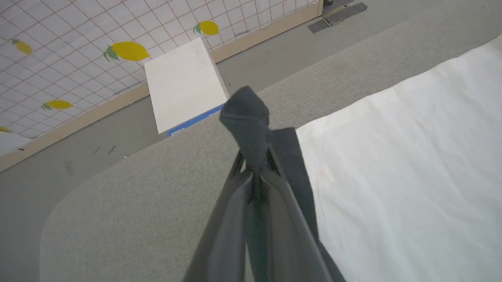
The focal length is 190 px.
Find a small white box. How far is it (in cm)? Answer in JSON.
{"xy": [189, 93], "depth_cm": 59.1}
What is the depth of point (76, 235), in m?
0.267
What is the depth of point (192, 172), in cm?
25.7
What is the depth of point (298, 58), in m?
0.738
